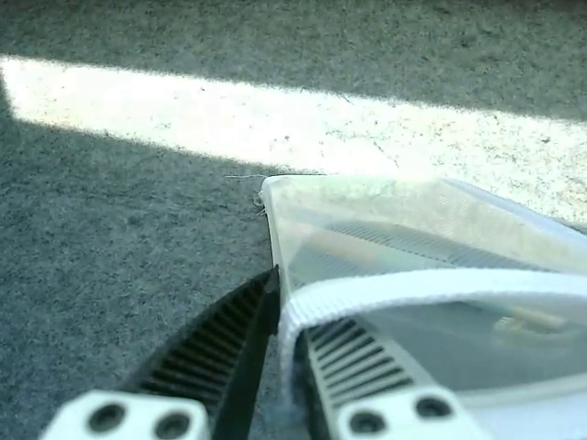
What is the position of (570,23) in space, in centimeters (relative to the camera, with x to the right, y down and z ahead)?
(21.8, -15.6, 32.4)

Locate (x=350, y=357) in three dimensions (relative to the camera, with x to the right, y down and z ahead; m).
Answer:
(0.013, 0.030, 0.093)

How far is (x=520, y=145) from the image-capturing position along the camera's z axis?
30.1 cm

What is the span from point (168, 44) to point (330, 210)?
0.599ft

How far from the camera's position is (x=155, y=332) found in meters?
0.27

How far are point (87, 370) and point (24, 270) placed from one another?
3.11 inches

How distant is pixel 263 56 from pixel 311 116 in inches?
2.41

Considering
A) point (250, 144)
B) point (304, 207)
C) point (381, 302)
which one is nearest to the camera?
point (381, 302)

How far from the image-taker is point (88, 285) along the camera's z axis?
10.79 inches

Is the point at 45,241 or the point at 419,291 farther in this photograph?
the point at 45,241

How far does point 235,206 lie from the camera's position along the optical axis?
289mm

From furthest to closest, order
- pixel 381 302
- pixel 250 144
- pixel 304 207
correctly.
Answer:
pixel 250 144 → pixel 304 207 → pixel 381 302

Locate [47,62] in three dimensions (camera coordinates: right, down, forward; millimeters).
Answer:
(-185, -119, 311)

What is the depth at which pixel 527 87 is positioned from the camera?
31.1 centimetres

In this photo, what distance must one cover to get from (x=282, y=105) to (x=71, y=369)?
8.89 inches

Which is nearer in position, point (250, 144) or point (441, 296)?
point (441, 296)

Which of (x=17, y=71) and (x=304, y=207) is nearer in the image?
(x=304, y=207)

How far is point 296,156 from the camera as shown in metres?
0.30

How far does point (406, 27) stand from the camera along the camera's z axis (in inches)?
12.69

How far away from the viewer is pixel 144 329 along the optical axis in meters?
0.27

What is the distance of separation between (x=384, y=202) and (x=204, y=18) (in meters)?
0.20

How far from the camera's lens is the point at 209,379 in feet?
0.29

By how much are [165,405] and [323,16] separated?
0.32m
